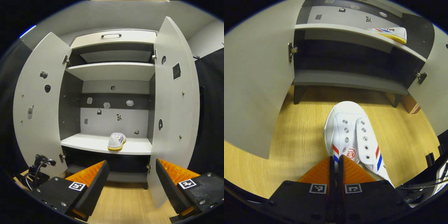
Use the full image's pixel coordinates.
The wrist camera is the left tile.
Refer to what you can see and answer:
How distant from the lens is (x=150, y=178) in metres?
0.316

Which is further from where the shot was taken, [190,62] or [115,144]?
[115,144]

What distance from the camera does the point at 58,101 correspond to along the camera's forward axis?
0.466m

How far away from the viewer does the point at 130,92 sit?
26.81 inches

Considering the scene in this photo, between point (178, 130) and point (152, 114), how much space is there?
36.9cm

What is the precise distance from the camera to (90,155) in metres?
0.708

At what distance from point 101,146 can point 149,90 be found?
1.700 feet

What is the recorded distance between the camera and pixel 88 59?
25.82 inches

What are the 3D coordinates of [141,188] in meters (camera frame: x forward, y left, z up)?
(0.425, -0.153, -0.550)

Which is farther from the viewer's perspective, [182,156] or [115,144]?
[115,144]

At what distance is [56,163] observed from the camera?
400 millimetres

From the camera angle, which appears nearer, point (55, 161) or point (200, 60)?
point (55, 161)

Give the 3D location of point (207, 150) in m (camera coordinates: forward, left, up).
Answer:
(0.548, -0.892, -0.437)

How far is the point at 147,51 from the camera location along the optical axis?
1.574ft

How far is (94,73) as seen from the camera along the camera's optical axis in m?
0.561

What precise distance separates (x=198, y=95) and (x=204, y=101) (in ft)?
3.038

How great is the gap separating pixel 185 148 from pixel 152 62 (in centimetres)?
52.5
